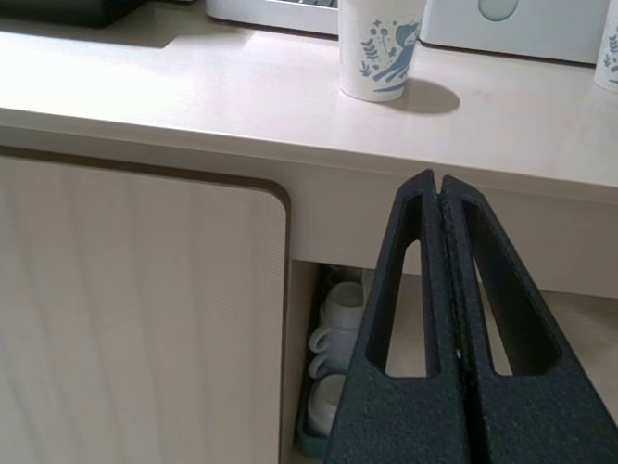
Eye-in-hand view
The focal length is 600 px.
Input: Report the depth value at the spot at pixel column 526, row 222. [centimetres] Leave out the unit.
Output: 42.7
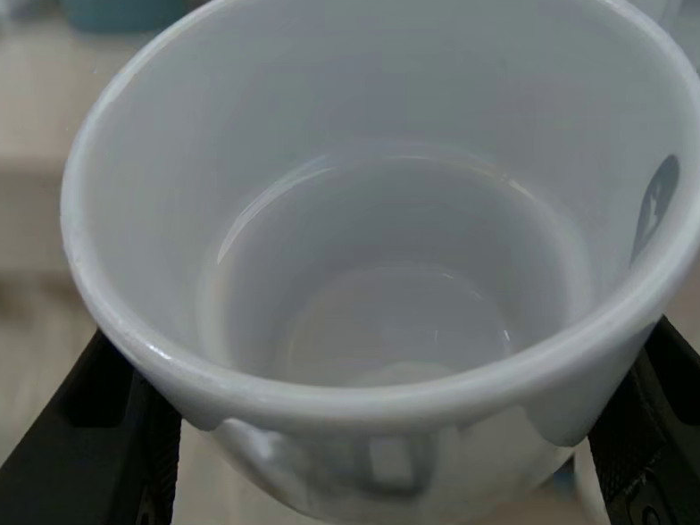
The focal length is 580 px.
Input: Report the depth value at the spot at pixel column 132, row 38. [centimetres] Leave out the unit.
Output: 53.2
